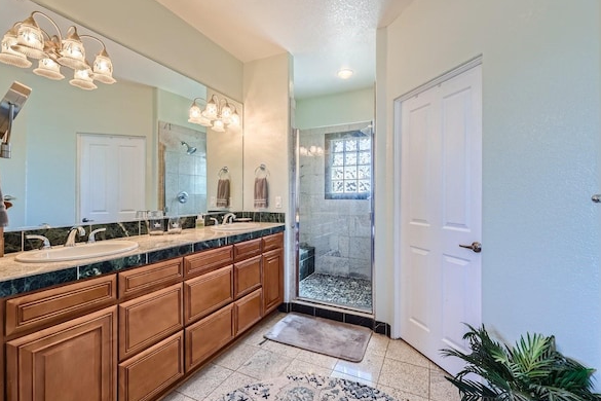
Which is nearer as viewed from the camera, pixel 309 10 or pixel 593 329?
pixel 593 329

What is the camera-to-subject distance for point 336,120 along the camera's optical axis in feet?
12.9

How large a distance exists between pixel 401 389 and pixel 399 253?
3.15 ft

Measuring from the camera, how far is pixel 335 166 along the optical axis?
384cm

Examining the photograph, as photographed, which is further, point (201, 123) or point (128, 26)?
point (201, 123)

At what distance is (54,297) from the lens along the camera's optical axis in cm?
112

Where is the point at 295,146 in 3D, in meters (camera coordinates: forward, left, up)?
(2.94, 0.06, 0.59)

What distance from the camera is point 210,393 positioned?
168 cm

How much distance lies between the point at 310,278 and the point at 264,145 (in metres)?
1.98

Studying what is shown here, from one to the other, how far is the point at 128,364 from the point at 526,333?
1961 mm

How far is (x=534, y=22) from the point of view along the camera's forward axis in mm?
1249

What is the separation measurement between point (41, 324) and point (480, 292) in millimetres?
2181

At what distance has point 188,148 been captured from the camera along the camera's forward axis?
101 inches

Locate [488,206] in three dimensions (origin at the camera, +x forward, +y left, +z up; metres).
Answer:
(1.47, -1.03, -0.03)

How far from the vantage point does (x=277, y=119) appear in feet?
9.39

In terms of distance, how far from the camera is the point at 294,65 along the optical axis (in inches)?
122

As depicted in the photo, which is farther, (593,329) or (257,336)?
(257,336)

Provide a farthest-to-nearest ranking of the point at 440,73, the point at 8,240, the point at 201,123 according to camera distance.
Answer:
the point at 201,123, the point at 440,73, the point at 8,240

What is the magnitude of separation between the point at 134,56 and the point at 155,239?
1.34 meters

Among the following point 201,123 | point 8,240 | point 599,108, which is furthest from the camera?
point 201,123

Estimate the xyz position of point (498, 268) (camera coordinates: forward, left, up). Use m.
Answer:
(1.43, -1.05, -0.36)

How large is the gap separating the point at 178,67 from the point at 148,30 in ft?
1.05

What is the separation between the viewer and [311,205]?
400 centimetres
